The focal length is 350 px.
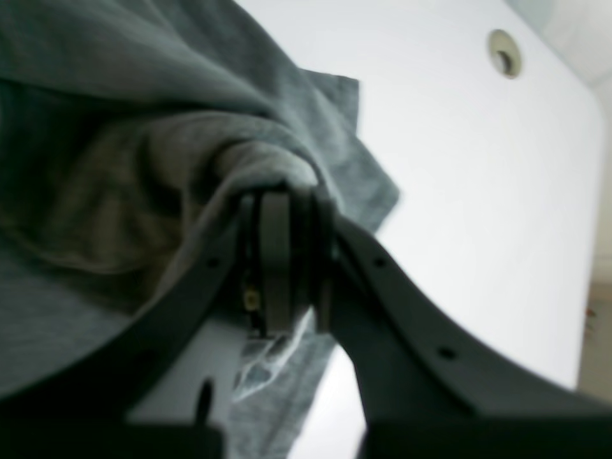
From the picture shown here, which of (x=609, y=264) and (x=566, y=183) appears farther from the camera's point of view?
(x=609, y=264)

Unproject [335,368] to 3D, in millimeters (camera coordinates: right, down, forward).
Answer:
(22, 108, 272)

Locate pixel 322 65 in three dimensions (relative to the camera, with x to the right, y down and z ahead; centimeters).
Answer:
(1.4, -14.6, 31.0)

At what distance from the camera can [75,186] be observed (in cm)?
18.2

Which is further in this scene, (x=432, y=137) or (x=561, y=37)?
(x=561, y=37)

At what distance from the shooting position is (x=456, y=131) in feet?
1.242

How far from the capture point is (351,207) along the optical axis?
27.9cm

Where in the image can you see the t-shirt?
(155, 166)

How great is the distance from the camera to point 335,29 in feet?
1.061

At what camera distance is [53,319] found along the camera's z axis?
0.179m

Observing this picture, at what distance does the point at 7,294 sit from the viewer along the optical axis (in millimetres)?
174

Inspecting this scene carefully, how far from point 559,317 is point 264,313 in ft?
1.475

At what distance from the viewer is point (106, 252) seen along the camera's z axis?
0.594 ft

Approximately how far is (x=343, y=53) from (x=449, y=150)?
147mm

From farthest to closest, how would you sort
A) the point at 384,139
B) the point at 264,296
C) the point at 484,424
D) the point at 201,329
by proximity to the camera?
the point at 384,139 > the point at 264,296 > the point at 201,329 > the point at 484,424

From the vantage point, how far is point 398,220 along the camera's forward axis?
1.073ft

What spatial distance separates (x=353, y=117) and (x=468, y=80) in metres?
0.176

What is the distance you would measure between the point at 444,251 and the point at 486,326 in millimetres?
92
